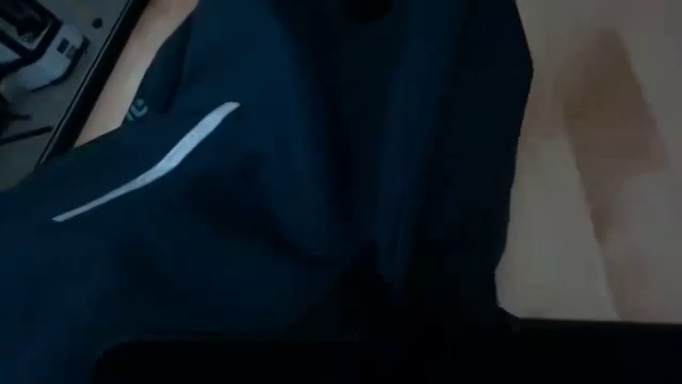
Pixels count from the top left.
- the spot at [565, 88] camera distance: 24.0 centimetres
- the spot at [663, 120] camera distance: 20.9 centimetres
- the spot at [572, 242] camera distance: 19.6 centimetres
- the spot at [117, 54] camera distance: 51.6 centimetres
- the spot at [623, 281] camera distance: 18.0 centimetres
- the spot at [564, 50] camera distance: 25.4 centimetres
